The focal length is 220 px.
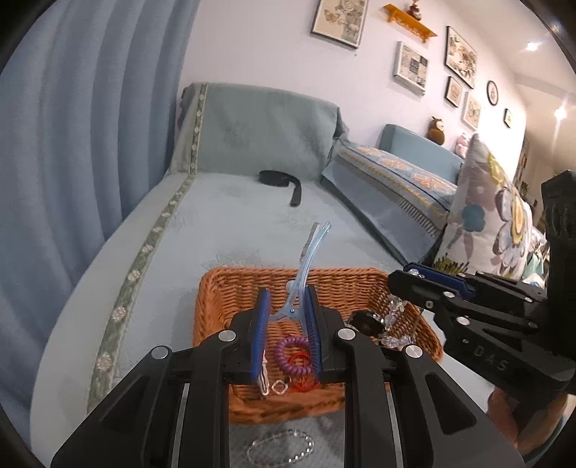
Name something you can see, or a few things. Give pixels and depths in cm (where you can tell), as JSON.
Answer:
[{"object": "floral cushion", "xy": [496, 223]}, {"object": "clear blue hair clip", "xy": [306, 266]}, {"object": "clear bead bracelet", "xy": [280, 448]}, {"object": "purple coil hair tie", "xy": [291, 355]}, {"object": "pale blue quilted sofa cover", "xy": [223, 223], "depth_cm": 53.2}, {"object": "black bangle", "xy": [363, 322]}]

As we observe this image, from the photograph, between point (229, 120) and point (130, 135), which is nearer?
point (130, 135)

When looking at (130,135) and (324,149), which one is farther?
(324,149)

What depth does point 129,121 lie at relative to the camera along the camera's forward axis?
479 mm

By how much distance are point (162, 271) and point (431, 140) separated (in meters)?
1.79

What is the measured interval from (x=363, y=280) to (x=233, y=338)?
300 millimetres

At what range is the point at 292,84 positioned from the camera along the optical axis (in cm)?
100.3

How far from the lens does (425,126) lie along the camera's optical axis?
1.27 meters

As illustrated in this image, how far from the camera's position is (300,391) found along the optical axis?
0.20 metres

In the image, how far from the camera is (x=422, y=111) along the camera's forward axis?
1.20 meters

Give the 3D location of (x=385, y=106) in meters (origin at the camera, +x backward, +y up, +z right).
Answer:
(-1.153, 0.863, 0.637)

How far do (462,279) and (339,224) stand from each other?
55.8 centimetres

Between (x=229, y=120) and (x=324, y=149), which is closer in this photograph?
(x=229, y=120)

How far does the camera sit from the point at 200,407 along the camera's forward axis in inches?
1.71

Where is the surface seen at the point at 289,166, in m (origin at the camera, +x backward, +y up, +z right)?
(-1.029, 0.348, 0.009)

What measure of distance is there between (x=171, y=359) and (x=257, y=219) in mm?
526

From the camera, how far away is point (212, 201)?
651 mm

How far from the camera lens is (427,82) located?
3.509 ft
